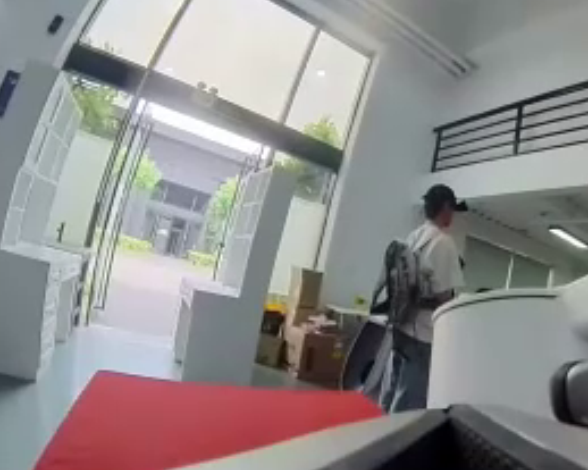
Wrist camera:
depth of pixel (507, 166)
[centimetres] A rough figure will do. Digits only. 297
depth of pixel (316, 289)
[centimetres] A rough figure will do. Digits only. 338
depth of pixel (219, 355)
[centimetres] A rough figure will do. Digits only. 253
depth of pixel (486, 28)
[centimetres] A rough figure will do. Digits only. 382
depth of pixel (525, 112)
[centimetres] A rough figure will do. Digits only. 301
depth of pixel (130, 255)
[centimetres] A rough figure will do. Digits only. 353
